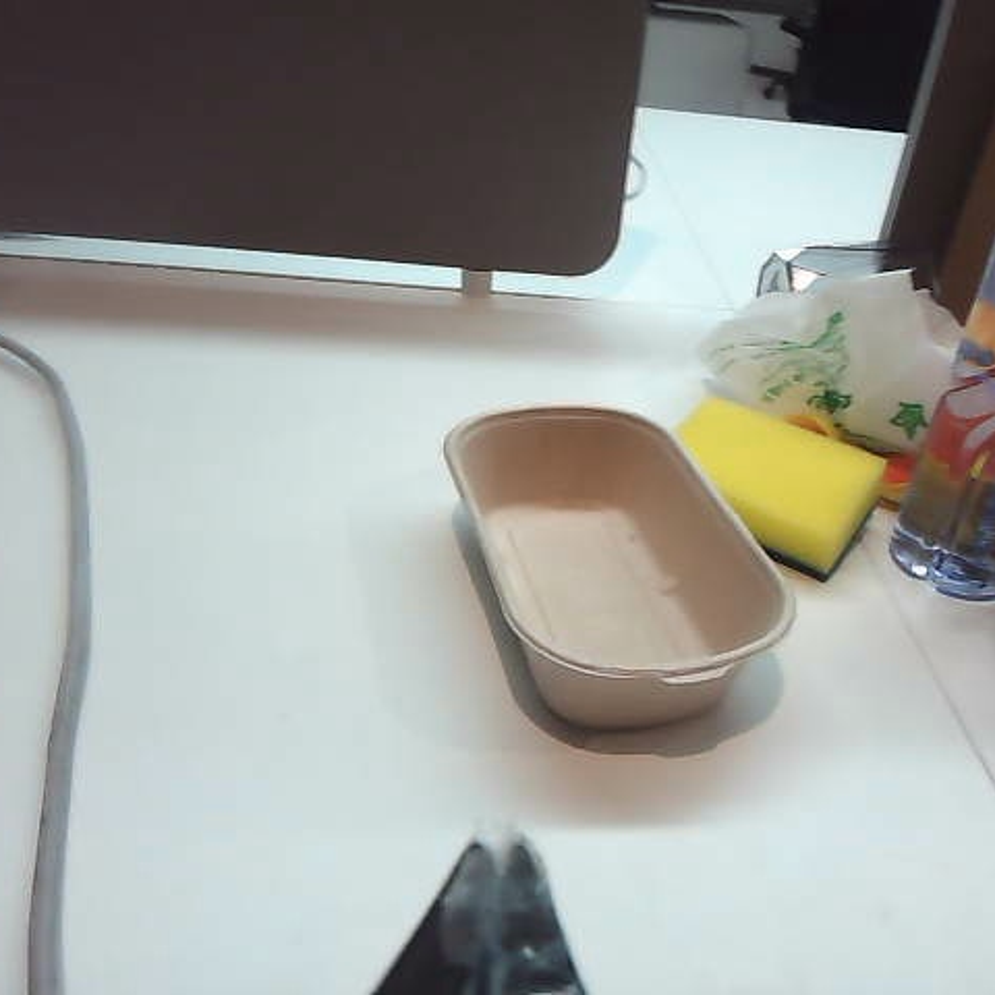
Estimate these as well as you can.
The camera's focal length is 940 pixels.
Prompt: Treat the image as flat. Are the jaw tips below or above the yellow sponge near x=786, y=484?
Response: In the image, the jaw tips are below the yellow sponge near x=786, y=484.

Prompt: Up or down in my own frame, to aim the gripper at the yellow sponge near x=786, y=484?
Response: You'd move down.

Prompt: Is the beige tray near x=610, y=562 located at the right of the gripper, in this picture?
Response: Yes.

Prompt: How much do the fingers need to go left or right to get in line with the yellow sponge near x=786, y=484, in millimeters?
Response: My estimate is 102 mm right.

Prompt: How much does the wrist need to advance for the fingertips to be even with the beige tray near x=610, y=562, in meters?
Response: Still 0.298 m.

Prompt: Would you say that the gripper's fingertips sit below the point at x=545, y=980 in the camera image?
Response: No.

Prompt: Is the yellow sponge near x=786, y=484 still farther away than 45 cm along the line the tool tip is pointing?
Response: No.

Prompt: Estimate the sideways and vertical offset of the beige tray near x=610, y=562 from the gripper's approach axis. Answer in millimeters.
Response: It's 17 mm right and 177 mm down.

